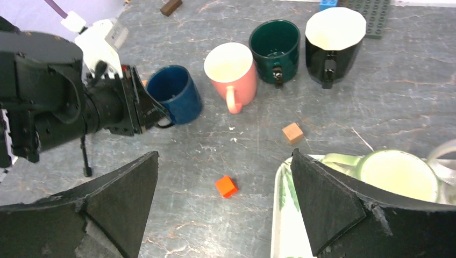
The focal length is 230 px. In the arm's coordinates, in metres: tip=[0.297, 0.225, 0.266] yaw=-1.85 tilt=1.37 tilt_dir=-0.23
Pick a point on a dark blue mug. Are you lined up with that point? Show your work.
Dark blue mug: pixel (170, 87)
Where the gripper would land, going straight down: (268, 210)
Gap right in the picture ≈ -0.171 m
Gap up in the picture ≈ 0.237 m
Picture right, in the arm's axes = (cos(yaw), sin(yaw)) = (cos(-1.85), sin(-1.85)) = (-0.276, -0.961)
Picture up, in the arm's axes = (-sin(yaw), cos(yaw)) = (0.961, -0.276)
Move = gap right × picture right + gap up × picture up = -0.171 × (-0.276, -0.961) + 0.237 × (0.961, -0.276) = (0.275, 0.099) m
Target = tip + move = (0.297, 0.225) + (0.275, 0.099) = (0.572, 0.324) m
Length of the move = √(0.275² + 0.099²) = 0.292 m
Lined up (within 0.02 m)? 0.292 ≥ 0.02, so no
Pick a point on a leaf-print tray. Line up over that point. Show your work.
Leaf-print tray: pixel (290, 245)
Where the gripper would land, going straight down: (268, 210)
Gap right in the picture ≈ 0.029 m
Gap up in the picture ≈ -0.051 m
Picture right, in the arm's axes = (cos(yaw), sin(yaw)) = (cos(-1.85), sin(-1.85)) = (-0.276, -0.961)
Picture up, in the arm's axes = (-sin(yaw), cos(yaw)) = (0.961, -0.276)
Move = gap right × picture right + gap up × picture up = 0.029 × (-0.276, -0.961) + (-0.051) × (0.961, -0.276) = (-0.057, -0.014) m
Target = tip + move = (0.297, 0.225) + (-0.057, -0.014) = (0.240, 0.211) m
Length of the move = √((-0.057)² + (-0.014)²) = 0.059 m
Lined up to begin with (within 0.02 m)? 0.059 ≥ 0.02, so no
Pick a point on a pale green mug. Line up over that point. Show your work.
Pale green mug: pixel (393, 170)
Where the gripper would land, going straight down: (268, 210)
Gap right in the picture ≈ 0.155 m
Gap up in the picture ≈ 0.023 m
Picture right, in the arm's axes = (cos(yaw), sin(yaw)) = (cos(-1.85), sin(-1.85)) = (-0.276, -0.961)
Picture up, in the arm's axes = (-sin(yaw), cos(yaw)) = (0.961, -0.276)
Move = gap right × picture right + gap up × picture up = 0.155 × (-0.276, -0.961) + 0.023 × (0.961, -0.276) = (-0.021, -0.155) m
Target = tip + move = (0.297, 0.225) + (-0.021, -0.155) = (0.276, 0.070) m
Length of the move = √((-0.021)² + (-0.155)²) = 0.156 m
Lined up to begin with (within 0.02 m)? 0.156 ≥ 0.02, so no
